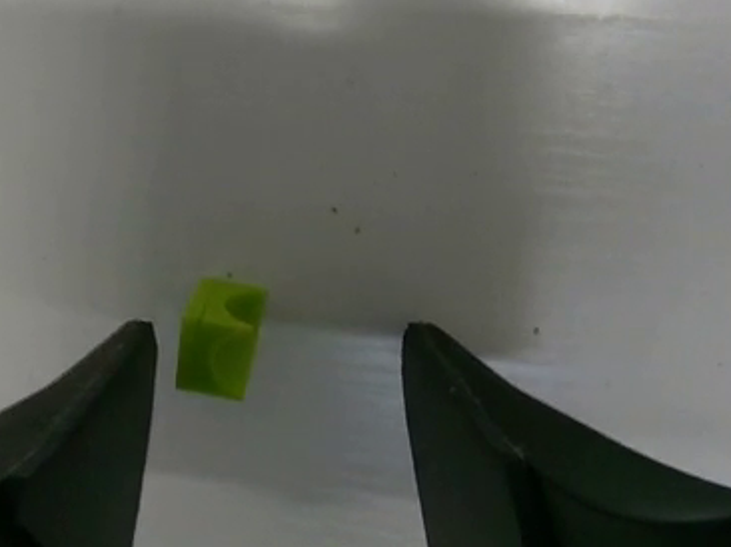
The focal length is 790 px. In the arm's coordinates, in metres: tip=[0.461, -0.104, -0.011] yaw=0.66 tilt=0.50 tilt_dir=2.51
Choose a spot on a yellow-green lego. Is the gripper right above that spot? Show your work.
Yellow-green lego: at (226, 310)
Where the gripper would land: (281, 326)
Error right in the picture ≈ -0.009 m
Error up in the picture ≈ 0.006 m
Picture right, in the arm's axes = (cos(yaw), sin(yaw)) = (cos(0.66), sin(0.66)) = (0.790, 0.613)
Picture up, in the arm's axes = (-sin(yaw), cos(yaw)) = (-0.613, 0.790)
Move = error right × picture right + error up × picture up = -0.009 × (0.790, 0.613) + 0.006 × (-0.613, 0.790) = (-0.011, -0.001) m
New position = tip + move = (0.461, -0.104) + (-0.011, -0.001) = (0.450, -0.105) m
Length of the move = √((-0.011)² + (-0.001)²) = 0.011 m
Lined up (within 0.02 m)? 0.011 < 0.02, so yes
